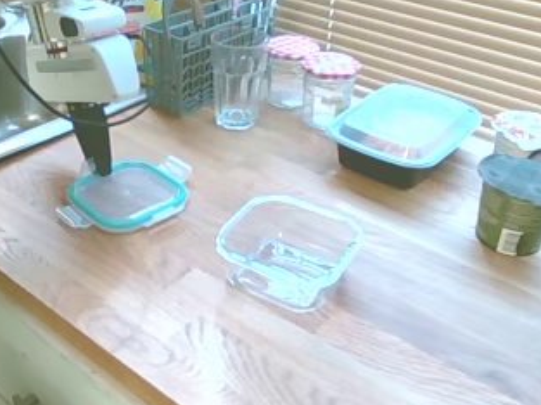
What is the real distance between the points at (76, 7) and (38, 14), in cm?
4.6
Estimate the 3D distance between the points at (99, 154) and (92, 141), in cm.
2.0
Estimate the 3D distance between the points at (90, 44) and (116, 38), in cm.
3.2
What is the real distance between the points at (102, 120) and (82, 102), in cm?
3.3
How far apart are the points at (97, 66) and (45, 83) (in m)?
0.135
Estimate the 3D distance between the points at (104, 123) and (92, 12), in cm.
14.7
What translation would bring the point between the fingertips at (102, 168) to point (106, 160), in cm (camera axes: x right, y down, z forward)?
0.6, -1.1, -1.0
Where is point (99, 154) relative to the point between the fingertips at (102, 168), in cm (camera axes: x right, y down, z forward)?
-0.2, -1.8, -2.0
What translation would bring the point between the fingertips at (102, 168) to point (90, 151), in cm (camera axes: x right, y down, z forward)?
-1.4, -2.2, -1.2
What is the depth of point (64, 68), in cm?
83.0
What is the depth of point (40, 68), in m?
0.881
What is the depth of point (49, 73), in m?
0.862
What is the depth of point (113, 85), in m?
0.758
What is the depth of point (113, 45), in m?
0.760
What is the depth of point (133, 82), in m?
0.774
